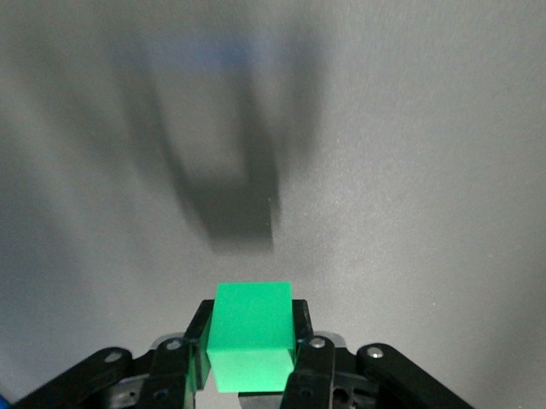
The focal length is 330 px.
(1) Could you tell me whether the green cube would fit into a gap 2.2cm wide?
Solution: no
